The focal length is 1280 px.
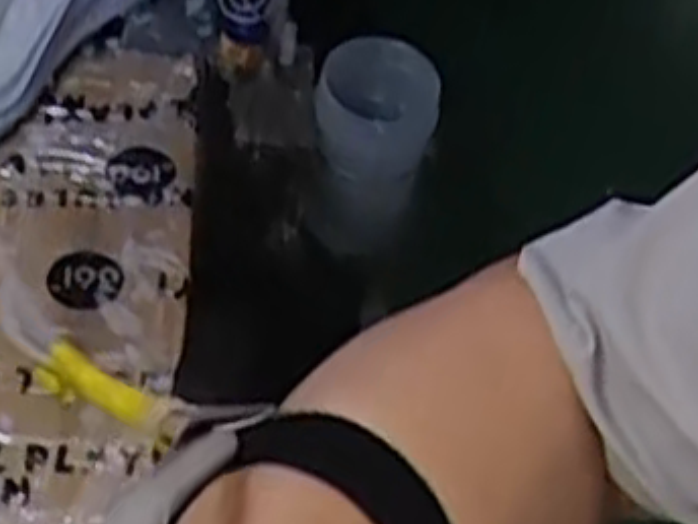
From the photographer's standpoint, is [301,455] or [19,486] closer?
[301,455]

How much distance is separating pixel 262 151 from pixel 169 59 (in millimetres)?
96

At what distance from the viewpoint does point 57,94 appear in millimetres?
709

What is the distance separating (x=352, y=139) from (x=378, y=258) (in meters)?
0.12

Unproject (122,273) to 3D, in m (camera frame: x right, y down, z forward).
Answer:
(-0.109, 0.005, 0.621)

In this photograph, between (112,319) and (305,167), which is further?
(305,167)

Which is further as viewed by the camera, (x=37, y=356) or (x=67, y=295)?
(x=67, y=295)

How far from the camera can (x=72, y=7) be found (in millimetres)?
707

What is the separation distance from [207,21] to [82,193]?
0.16 meters

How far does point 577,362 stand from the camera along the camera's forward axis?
0.33 meters

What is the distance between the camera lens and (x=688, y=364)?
30.4 cm

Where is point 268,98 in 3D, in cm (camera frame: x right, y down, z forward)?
(-5.2, -10.6, 84.4)

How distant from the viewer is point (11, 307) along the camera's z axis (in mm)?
441

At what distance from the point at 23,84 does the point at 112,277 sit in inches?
5.12

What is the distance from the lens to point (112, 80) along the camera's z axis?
2.343 feet

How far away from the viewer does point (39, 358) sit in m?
0.43

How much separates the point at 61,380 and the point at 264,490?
0.16 m

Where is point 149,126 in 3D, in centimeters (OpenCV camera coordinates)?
(-10.7, -7.2, 69.2)

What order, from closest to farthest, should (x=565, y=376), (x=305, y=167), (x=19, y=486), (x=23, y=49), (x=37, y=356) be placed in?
(x=565, y=376) < (x=37, y=356) < (x=19, y=486) < (x=23, y=49) < (x=305, y=167)

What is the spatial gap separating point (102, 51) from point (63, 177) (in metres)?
0.11

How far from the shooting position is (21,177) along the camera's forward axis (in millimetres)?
660

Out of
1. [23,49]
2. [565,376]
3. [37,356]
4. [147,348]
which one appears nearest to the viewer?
[565,376]

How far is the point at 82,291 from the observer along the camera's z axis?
1.996ft
